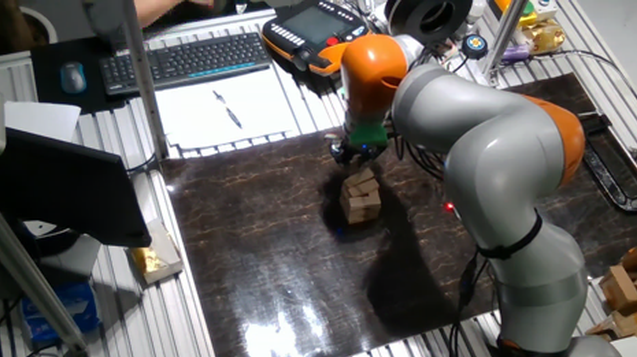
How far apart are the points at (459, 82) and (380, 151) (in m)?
0.486
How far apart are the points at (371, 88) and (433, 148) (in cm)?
19.9
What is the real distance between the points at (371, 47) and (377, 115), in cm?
16.0
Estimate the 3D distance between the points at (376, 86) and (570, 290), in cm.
50.5
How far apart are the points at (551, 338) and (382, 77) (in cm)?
54.5
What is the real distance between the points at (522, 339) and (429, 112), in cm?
38.5
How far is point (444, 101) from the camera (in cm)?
98.6
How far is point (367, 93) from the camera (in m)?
1.162
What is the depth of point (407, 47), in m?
1.179
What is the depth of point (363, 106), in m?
1.211
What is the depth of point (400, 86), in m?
1.045
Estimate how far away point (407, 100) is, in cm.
102.5
